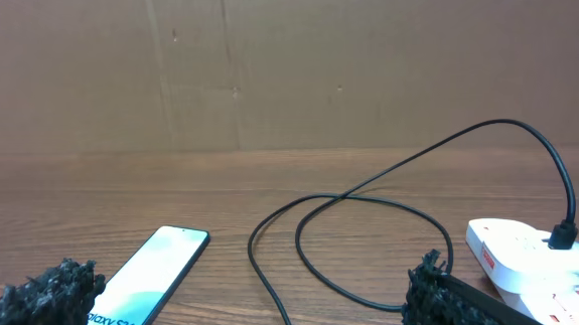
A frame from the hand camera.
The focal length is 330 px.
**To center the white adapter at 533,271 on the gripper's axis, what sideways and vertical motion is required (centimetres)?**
The in-plane displacement from the gripper axis to the white adapter at 533,271 amounts to 22.0 centimetres to the right and 11.6 centimetres down.

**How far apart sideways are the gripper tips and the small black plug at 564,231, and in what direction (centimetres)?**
With respect to the gripper tips, the lateral displacement of the small black plug at 564,231 is 24.4 centimetres to the right.

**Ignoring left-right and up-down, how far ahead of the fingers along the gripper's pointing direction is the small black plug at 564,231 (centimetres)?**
The axial distance from the jaws to the small black plug at 564,231 is 13.9 centimetres.

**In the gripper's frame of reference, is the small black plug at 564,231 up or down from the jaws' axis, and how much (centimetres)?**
In the gripper's frame, the vertical correction needed to align with the small black plug at 564,231 is 8.7 centimetres down.

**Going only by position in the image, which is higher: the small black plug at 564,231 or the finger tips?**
The small black plug at 564,231 is higher in the image.

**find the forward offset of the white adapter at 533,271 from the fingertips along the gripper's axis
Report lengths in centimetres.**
The approach-axis offset between the TCP and the white adapter at 533,271 is 12.6 centimetres.

